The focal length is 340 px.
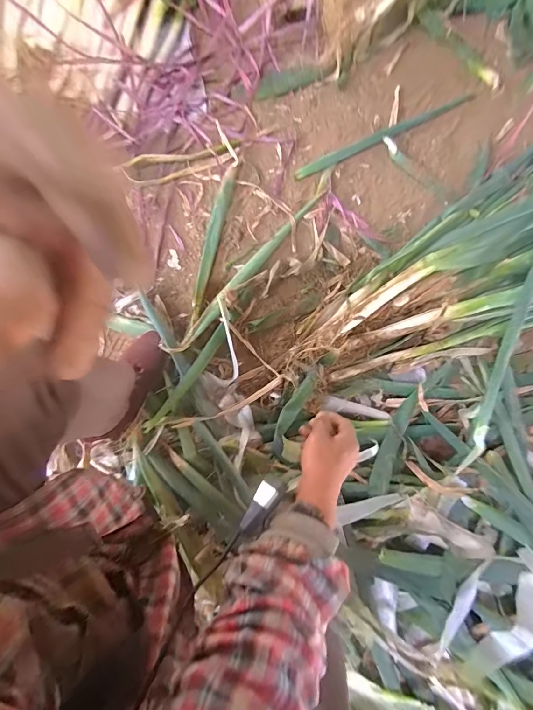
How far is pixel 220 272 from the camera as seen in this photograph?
73.9cm

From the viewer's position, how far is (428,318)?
26.58 inches

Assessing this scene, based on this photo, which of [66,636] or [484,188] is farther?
[484,188]

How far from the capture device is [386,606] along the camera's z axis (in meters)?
0.554

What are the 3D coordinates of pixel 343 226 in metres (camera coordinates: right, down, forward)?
(0.174, -0.292, 0.761)

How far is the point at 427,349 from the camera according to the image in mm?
708

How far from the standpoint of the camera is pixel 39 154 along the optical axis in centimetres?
8.2

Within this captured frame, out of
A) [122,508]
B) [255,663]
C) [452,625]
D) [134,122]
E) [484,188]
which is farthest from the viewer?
[134,122]

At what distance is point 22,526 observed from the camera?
33.8 centimetres

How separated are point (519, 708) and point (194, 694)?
570 mm

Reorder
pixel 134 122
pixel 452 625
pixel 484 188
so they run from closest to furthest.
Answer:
pixel 452 625
pixel 484 188
pixel 134 122

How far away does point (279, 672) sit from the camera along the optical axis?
0.769ft

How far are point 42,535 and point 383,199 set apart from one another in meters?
0.867

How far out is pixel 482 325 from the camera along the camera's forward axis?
2.339 ft

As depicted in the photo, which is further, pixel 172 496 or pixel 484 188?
pixel 484 188

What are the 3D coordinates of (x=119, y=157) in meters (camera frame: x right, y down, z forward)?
(-0.348, -0.467, 0.796)

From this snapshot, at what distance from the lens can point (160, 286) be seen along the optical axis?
72.7 centimetres

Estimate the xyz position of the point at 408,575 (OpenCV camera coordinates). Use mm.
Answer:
(230, 359, 547)

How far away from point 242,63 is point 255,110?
0.147m

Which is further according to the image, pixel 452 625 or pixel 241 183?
pixel 241 183

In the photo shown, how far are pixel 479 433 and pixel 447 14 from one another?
1016 mm

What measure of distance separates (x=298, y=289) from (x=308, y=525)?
512 millimetres

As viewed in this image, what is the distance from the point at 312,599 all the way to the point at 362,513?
0.304 metres
